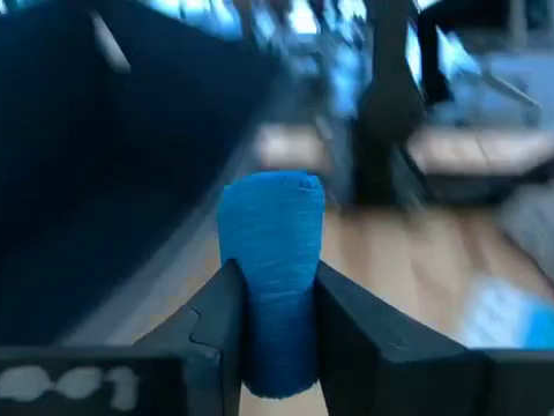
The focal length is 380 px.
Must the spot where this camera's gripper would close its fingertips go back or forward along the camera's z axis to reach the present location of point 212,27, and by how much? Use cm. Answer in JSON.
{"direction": "forward", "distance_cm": 24.6}

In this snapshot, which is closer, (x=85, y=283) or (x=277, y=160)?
(x=85, y=283)

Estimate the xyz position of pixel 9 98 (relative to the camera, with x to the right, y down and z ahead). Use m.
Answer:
(-0.251, -0.103, 0.328)

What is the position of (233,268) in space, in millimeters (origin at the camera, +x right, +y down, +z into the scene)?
(-11, 16, 96)

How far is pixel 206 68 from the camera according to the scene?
374 mm

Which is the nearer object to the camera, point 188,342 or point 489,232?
point 188,342

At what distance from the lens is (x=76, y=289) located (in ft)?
1.332

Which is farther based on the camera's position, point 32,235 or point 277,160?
point 277,160

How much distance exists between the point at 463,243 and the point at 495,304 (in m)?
0.120

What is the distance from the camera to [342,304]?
0.260 ft

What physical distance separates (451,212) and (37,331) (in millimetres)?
537

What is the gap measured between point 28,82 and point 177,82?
0.143 metres

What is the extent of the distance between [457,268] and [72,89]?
48.5 centimetres

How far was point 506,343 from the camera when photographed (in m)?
0.356

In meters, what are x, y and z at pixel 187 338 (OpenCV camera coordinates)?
(-0.015, 0.022, 0.061)

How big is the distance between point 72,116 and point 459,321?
0.475 m

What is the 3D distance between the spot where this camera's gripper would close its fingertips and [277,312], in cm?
2.1

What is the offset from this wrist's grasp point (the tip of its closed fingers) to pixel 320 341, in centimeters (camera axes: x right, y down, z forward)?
(1.0, 1.3, -1.6)

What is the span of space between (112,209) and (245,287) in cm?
42.4

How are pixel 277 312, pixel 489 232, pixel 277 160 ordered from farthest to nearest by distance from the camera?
1. pixel 277 160
2. pixel 489 232
3. pixel 277 312

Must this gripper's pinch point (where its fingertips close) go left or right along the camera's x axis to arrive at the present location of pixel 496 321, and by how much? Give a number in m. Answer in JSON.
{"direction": "right", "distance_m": 0.208}

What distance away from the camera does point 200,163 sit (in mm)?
447

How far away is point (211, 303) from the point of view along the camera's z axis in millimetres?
75

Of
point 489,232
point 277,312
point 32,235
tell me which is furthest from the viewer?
point 489,232

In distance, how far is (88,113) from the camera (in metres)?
0.410

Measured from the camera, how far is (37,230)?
16.30 inches

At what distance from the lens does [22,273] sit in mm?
397
